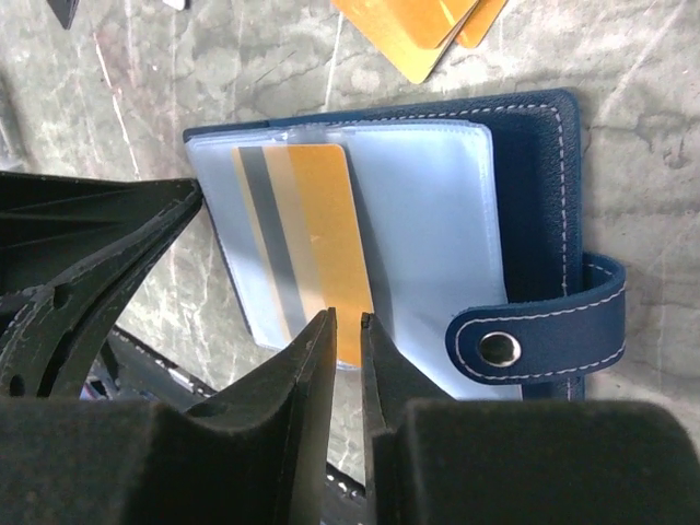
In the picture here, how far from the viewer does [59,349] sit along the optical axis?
16.0 cm

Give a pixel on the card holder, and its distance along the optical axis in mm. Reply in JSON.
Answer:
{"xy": [538, 186], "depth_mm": 110}

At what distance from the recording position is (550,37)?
4.02 inches

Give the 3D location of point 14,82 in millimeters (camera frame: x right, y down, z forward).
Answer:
(-209, -112, 299)

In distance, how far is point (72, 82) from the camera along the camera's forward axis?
25.0 centimetres

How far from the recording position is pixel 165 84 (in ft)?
0.655

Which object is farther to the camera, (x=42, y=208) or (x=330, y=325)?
(x=42, y=208)

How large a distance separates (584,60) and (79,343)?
17.7 cm

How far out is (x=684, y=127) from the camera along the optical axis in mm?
94

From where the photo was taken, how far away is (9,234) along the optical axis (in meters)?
0.171

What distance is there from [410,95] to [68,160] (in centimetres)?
25.8

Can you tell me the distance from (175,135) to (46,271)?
0.080m

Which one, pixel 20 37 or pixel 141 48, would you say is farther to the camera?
pixel 20 37

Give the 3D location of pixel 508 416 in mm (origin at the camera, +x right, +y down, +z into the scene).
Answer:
(11, 11, 32)

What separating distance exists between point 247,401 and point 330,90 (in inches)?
4.08

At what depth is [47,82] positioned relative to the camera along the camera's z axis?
0.269 metres

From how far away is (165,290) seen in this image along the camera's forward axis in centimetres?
29.8

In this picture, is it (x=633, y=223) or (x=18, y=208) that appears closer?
(x=633, y=223)
